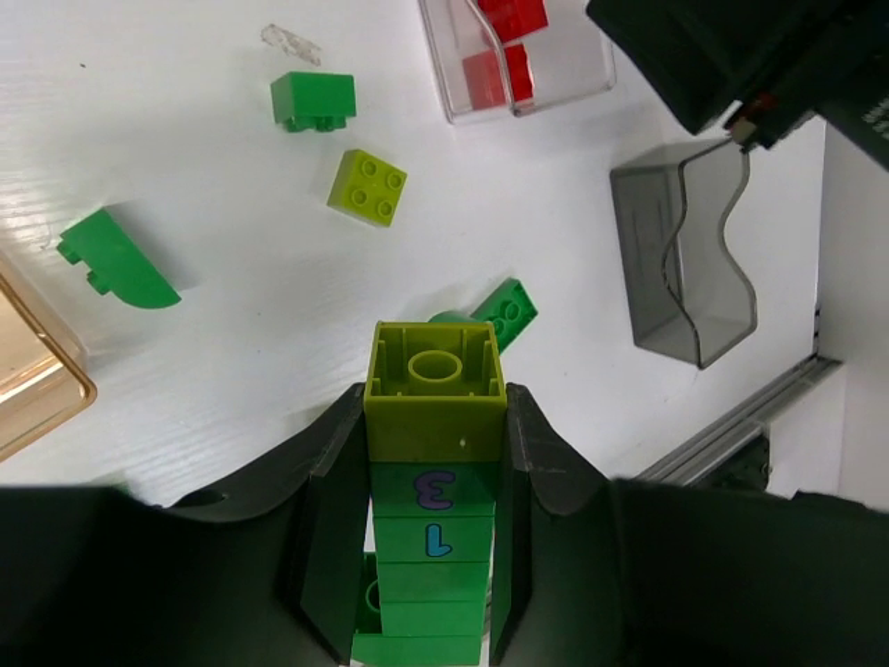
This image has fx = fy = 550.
**I'm curious how wide the lime square is. Measure in metres. Just the number.**
0.035

**How wide is the green brick near column 313, row 102, for grasping purposes? Measure in metres. Just the number.**
0.026

**how long is the green brick near column 313, row 102 actually, not in the image
Measure in metres. Just the number.**
0.040

**Could you figure out which of the green brick near column 313, row 102 and the long dark green bar is farther away?**
green brick

**I need the actual distance from the lime brick near column 434, row 396 to the long dark green bar near column 432, row 557, not the on-screen one. Measure in metres. Just the number.**
0.056

